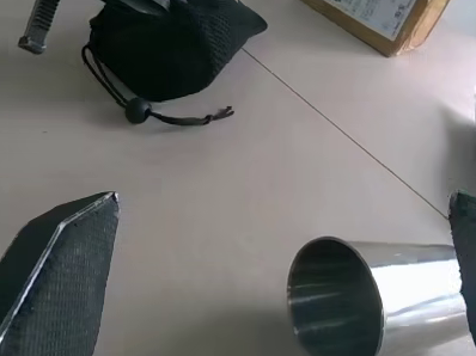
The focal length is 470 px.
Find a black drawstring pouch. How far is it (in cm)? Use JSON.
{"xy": [170, 56], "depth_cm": 29.3}
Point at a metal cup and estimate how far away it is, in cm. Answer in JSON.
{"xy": [390, 320], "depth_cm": 18.0}
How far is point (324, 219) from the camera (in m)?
0.27
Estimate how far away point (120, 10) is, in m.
0.28
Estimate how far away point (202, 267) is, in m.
0.22
